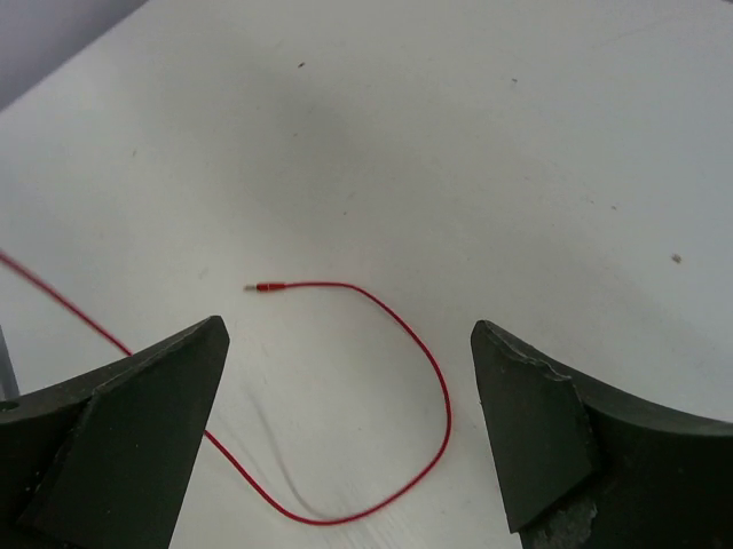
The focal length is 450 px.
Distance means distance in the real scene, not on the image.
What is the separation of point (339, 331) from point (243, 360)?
83 millimetres

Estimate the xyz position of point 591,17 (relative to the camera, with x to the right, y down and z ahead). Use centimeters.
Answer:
(20.9, -24.6, 41.3)

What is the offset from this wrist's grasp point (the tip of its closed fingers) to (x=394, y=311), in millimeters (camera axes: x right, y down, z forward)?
(28, 7, 196)

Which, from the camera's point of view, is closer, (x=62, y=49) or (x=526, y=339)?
(x=526, y=339)

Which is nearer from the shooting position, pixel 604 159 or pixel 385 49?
pixel 604 159

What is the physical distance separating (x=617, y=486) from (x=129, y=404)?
8.9 cm

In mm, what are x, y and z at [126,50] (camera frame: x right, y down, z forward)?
(-320, -307, 590)

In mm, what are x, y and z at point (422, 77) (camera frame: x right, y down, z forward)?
(54, -200, 437)

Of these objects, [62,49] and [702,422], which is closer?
[702,422]

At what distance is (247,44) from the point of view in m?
0.529

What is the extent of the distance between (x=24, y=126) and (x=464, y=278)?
60.7cm

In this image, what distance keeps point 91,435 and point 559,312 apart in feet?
0.983

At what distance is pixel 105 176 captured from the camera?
1.630ft

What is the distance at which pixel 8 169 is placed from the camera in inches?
21.63

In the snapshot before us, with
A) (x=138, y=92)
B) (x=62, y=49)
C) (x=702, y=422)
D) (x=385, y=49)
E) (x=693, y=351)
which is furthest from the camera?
(x=62, y=49)

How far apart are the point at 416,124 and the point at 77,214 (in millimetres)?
375

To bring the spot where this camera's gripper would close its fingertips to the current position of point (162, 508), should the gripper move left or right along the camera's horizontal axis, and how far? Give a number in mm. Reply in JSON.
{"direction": "left", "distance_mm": 42}

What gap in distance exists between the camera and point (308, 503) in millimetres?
304

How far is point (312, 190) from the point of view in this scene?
0.414m

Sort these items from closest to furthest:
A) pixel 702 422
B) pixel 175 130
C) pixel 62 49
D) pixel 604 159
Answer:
1. pixel 702 422
2. pixel 604 159
3. pixel 175 130
4. pixel 62 49

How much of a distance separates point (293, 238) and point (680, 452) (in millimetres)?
363

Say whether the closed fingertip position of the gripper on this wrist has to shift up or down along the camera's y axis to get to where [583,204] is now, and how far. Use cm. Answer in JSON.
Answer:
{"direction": "up", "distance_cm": 7.6}

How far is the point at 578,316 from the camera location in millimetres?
310

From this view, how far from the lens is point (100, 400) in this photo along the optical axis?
80mm

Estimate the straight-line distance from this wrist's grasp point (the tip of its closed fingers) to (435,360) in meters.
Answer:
0.186

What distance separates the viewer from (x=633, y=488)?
6.3cm

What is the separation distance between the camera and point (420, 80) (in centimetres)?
43.5
